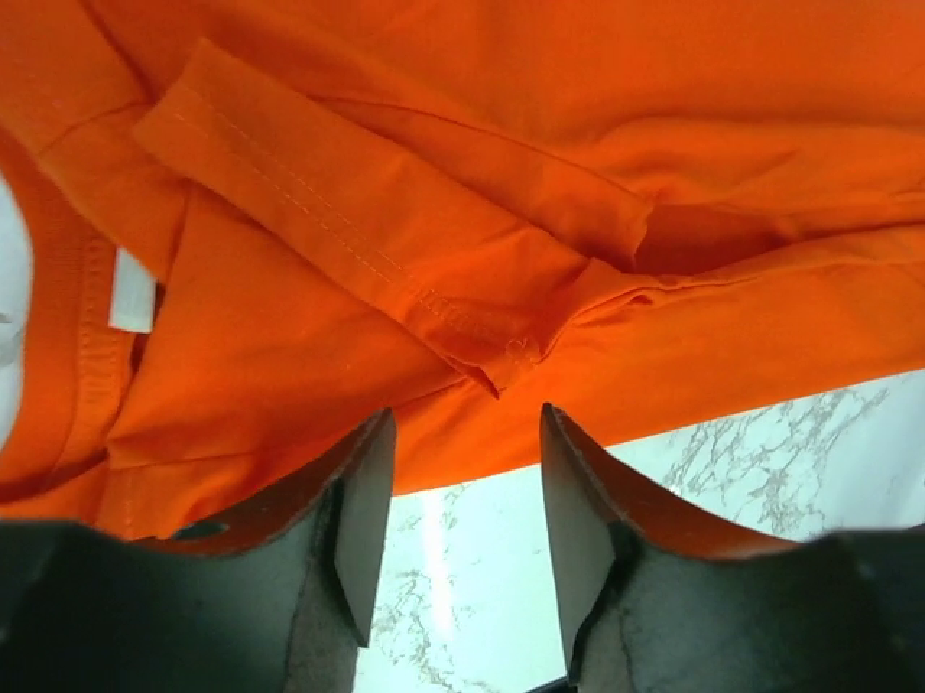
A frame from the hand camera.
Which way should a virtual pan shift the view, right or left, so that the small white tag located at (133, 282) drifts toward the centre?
left
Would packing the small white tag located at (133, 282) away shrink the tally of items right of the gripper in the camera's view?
no
